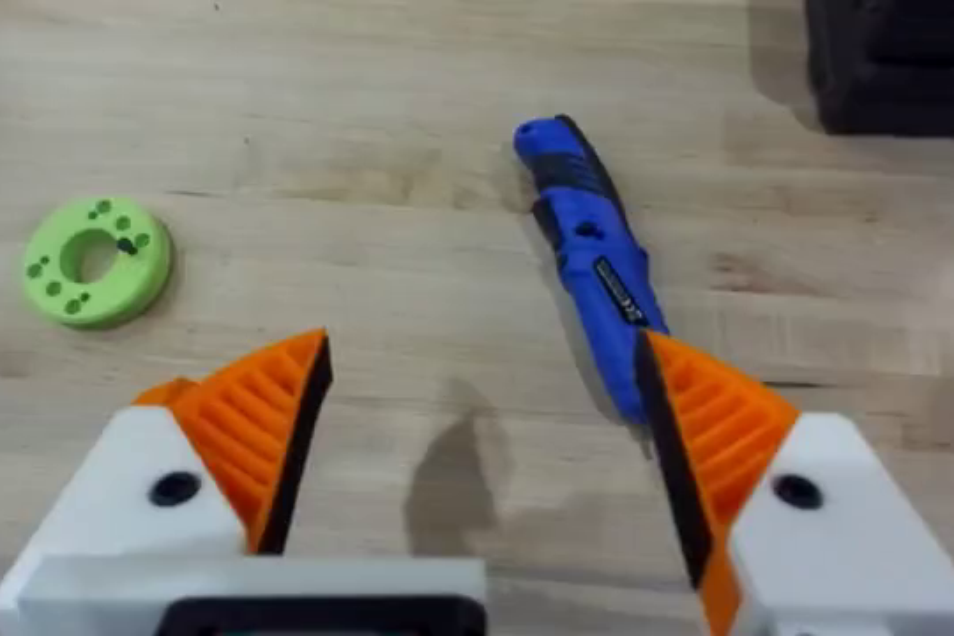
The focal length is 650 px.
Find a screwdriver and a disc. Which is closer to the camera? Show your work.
Screwdriver: pixel (594, 257), depth ≈ 38.1 cm
Disc: pixel (94, 262), depth ≈ 43.0 cm
Comparison: 38.1 < 43.0
Closer to the camera: screwdriver
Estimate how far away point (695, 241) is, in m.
0.427
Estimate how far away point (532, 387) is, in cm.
40.0
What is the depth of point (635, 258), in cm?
38.5
